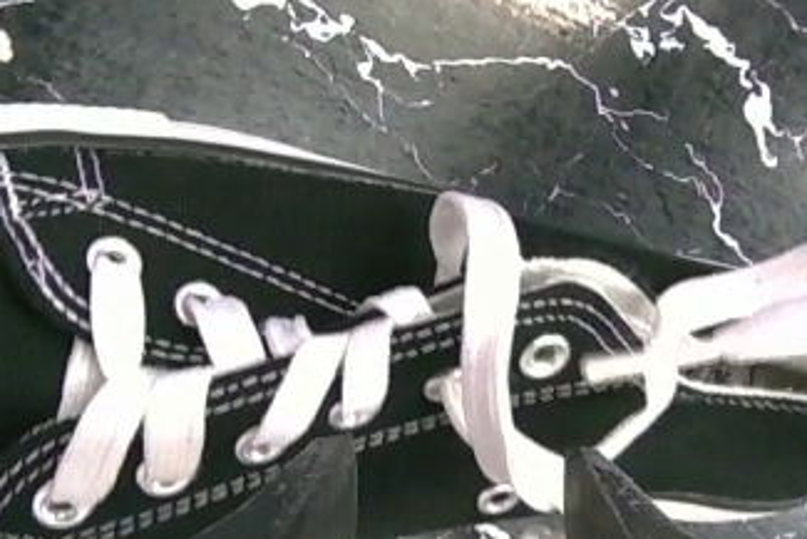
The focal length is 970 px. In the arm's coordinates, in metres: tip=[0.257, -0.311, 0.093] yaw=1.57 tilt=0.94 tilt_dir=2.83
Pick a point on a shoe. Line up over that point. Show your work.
Shoe: pixel (3, 346)
Going straight down, the gripper lands at: (407, 452)
Gap right in the picture ≈ -0.066 m
Gap up in the picture ≈ 0.018 m
Picture right, in the arm's axes = (cos(yaw), sin(yaw)) = (cos(1.57), sin(1.57)) = (0.001, 1.000)
Picture up, in the arm's axes = (-sin(yaw), cos(yaw)) = (-1.000, 0.001)
Move = gap right · picture right + gap up · picture up = -0.066 · (0.001, 1.000) + 0.018 · (-1.000, 0.001) = (-0.018, -0.066) m
New position = tip + move = (0.257, -0.311) + (-0.018, -0.066) = (0.239, -0.377) m
Distance to move = √((-0.018)² + (-0.066)²) = 0.068 m
Already lined up (within 0.02 m)? 0.068 ≥ 0.02, so no
